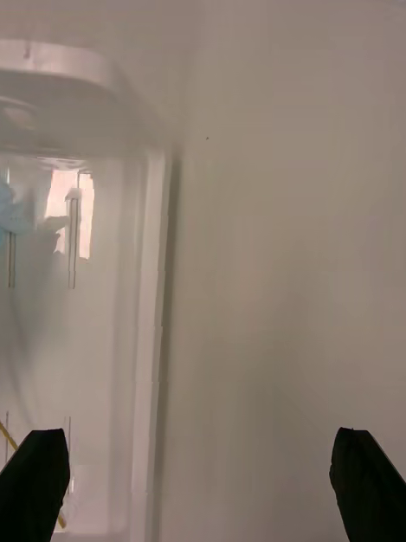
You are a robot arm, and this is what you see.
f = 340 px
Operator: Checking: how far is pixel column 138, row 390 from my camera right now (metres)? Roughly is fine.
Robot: 0.26 metres
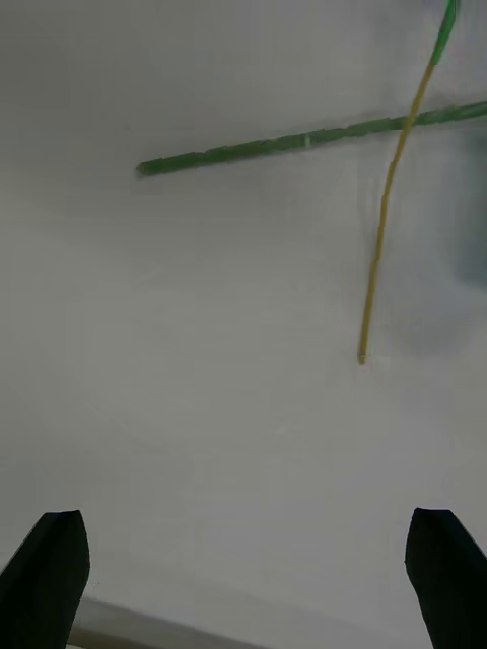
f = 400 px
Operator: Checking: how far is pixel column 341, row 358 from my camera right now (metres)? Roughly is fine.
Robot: 0.22 metres
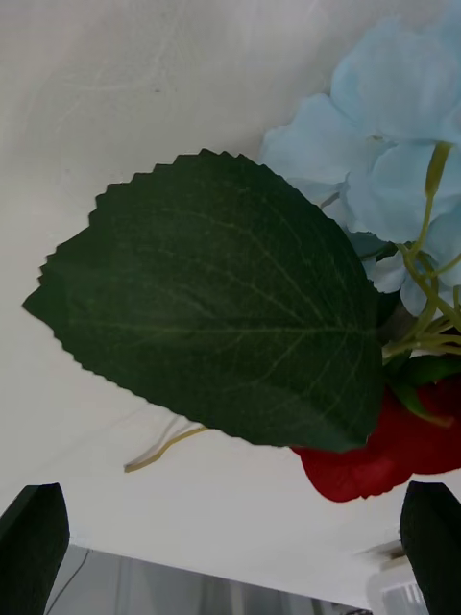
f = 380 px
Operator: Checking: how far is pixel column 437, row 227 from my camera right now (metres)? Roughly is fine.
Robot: 0.11 metres
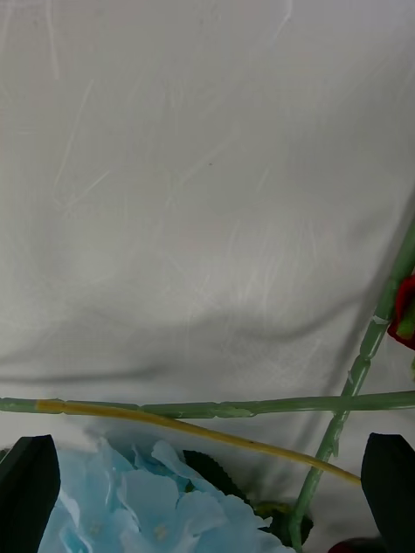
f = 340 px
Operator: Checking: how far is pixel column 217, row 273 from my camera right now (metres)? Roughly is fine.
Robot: 0.12 metres
